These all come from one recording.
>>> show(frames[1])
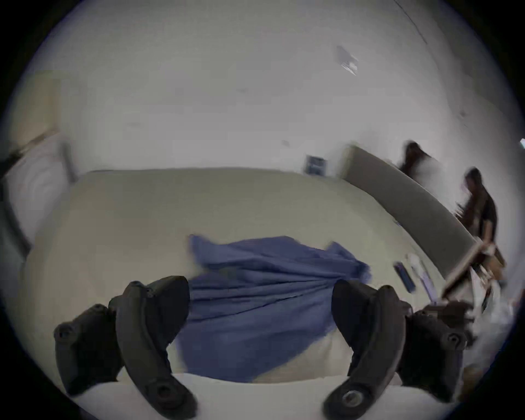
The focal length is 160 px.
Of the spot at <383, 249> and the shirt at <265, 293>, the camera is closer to the shirt at <265, 293>.
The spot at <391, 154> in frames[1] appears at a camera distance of 1396 mm.
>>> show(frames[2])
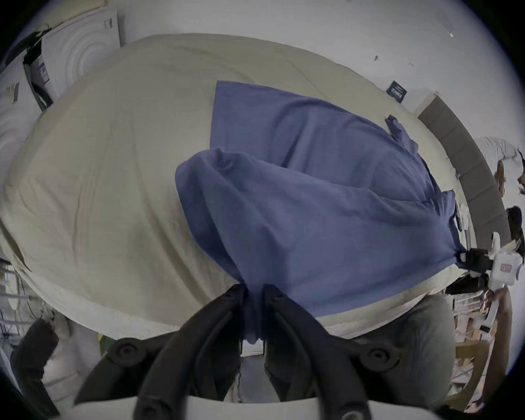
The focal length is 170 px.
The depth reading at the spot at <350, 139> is 238 mm.
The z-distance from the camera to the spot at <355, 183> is 218 mm.
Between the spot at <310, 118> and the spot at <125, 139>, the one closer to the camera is the spot at <125, 139>.
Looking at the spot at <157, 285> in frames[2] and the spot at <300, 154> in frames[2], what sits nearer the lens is the spot at <157, 285> in frames[2].
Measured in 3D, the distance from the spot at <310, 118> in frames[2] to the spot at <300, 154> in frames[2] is 82 mm.
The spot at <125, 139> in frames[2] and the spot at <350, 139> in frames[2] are 333 mm apart.
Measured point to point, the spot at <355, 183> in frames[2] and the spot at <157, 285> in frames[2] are 276 mm apart.
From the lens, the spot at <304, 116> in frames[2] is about 231 mm away.
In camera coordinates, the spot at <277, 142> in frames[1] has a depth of 969 mm.
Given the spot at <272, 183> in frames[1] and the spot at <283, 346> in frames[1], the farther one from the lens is the spot at <272, 183> in frames[1].
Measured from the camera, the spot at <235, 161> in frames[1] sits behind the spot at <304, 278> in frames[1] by 587 mm.
